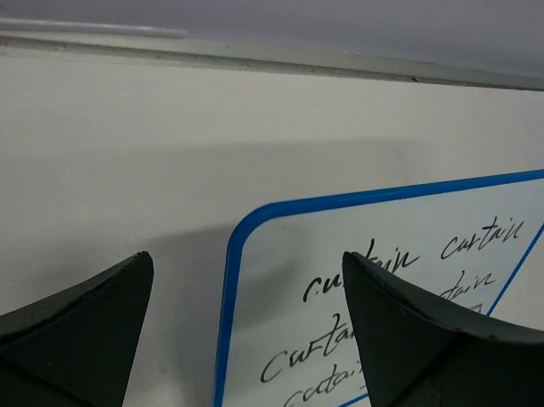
Does the whiteboard seen at (457, 238) lie on the left-hand or right-hand side of the gripper? Answer in JSON.
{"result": "right"}

Does the blue strip seen at (273, 211) lie on the left-hand or right-hand side of the gripper? Answer in JSON.
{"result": "right"}

how far do the fingers have to go forward to get to the blue strip seen at (273, 211)
Report lengths in m. Answer in JSON.
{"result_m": 0.022}

how far ahead along the gripper direction is the whiteboard seen at (457, 238)
Report lengths in m. Answer in JSON.
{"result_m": 0.068}

